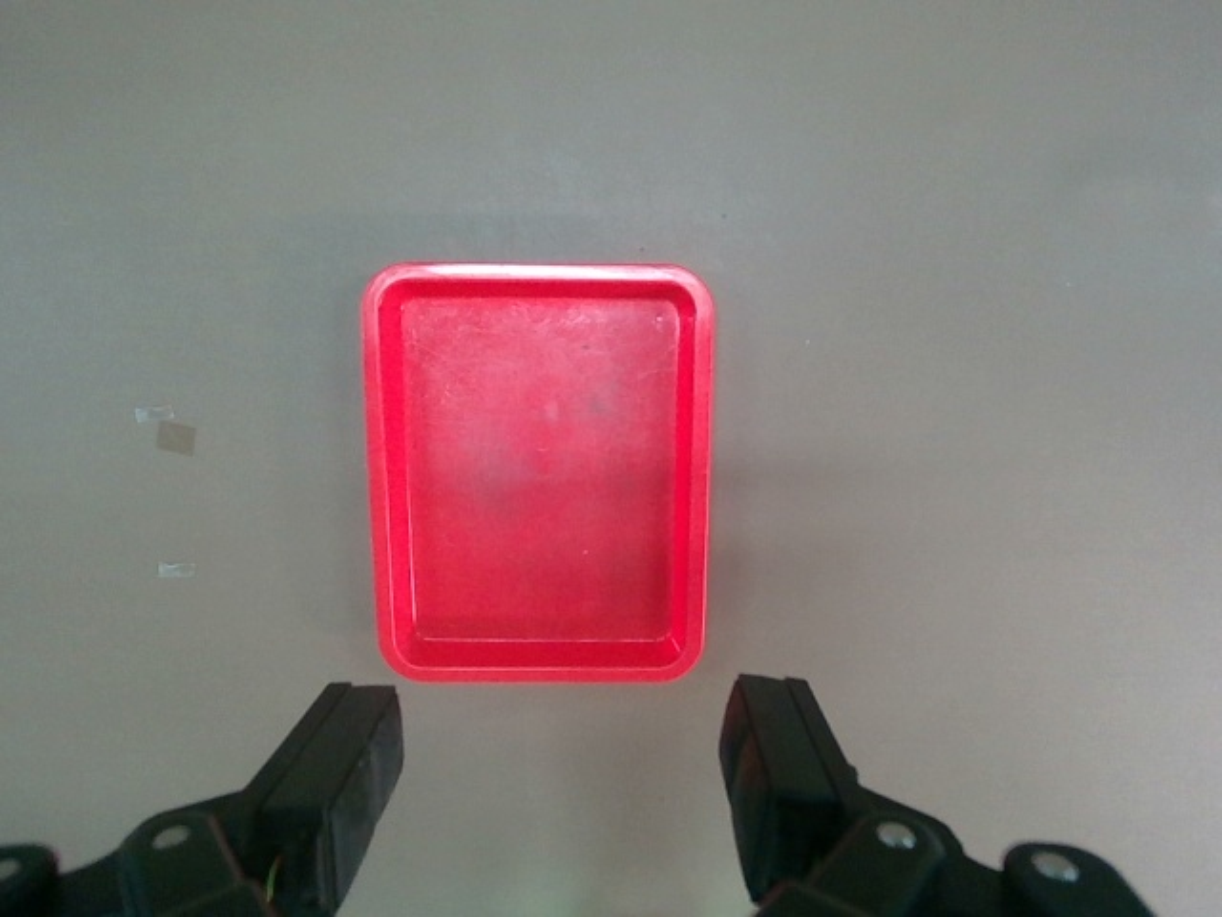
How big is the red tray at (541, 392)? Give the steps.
True size ≈ 32.9 cm
Edges: (534, 679), (538, 266)
Size in the image = √((538 − 534)² + (679 − 266)²) = 413 px
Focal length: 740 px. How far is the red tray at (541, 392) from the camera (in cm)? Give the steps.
Distance from the camera = focal length × true size / size in the image = 740 × 32.9 / 413 = 58.9 cm
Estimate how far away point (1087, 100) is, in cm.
55.7
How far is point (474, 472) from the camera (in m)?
0.602
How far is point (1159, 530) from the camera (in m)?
0.620
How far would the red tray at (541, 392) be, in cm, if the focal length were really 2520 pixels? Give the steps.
Distance from the camera = focal length × true size / size in the image = 2520 × 32.9 / 413 = 200.7 cm
